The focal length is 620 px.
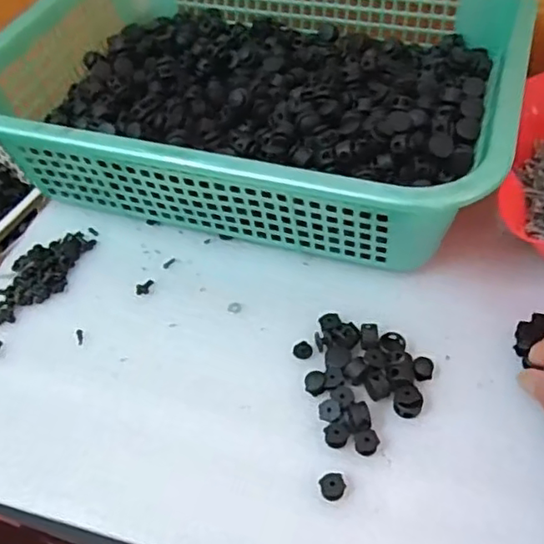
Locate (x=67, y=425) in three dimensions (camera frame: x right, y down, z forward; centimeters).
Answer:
(-12.7, 9.6, 38.8)

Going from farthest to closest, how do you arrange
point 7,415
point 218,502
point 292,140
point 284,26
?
1. point 284,26
2. point 292,140
3. point 7,415
4. point 218,502

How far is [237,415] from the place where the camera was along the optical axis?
15.04 inches

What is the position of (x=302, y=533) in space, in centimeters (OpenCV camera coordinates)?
(1.7, 14.1, 33.1)

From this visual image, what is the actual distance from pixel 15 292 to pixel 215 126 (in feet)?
0.63

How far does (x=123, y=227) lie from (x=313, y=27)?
269 mm

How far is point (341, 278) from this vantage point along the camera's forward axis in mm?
442

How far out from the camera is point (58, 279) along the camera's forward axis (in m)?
0.46

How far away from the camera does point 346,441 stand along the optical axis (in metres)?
0.36

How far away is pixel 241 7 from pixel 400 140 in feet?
0.96

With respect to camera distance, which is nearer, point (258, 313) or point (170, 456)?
point (170, 456)

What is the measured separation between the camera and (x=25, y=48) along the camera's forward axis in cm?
51.4

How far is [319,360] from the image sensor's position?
0.40 metres

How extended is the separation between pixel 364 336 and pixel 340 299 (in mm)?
43

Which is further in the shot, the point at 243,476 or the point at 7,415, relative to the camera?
the point at 7,415

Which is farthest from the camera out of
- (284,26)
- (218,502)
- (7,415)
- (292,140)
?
(284,26)

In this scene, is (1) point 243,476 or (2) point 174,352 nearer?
(1) point 243,476

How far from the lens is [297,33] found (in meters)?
0.58

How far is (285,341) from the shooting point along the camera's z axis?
41.1 centimetres

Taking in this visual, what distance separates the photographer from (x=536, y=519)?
1.077ft

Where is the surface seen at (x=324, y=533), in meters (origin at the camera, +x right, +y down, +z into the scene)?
(0.029, 0.142, 0.331)

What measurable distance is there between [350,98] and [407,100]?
0.05m

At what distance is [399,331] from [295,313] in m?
0.07
